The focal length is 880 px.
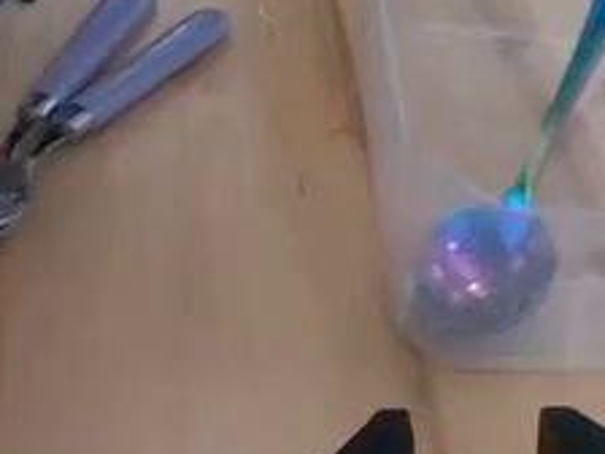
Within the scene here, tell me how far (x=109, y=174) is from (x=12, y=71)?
6.3 centimetres

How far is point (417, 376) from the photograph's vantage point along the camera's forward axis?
0.876ft

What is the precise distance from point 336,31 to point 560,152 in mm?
109

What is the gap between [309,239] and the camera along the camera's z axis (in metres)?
0.299

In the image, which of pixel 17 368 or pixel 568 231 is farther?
pixel 17 368

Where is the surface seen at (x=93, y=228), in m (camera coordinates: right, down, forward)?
(-0.067, 0.001, 0.293)

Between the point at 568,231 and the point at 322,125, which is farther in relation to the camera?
the point at 322,125

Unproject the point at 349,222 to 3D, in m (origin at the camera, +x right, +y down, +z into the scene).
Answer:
(0.017, -0.001, 0.306)

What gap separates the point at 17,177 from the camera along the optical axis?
0.296 meters

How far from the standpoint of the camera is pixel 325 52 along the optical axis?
36.8 cm

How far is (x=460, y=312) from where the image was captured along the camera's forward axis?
25.3cm

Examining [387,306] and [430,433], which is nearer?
[430,433]

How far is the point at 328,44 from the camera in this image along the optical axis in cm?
37.2

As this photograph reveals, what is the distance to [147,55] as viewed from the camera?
1.114 ft

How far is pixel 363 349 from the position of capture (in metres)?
0.272

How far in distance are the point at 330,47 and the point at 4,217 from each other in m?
0.155

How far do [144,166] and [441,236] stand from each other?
120mm
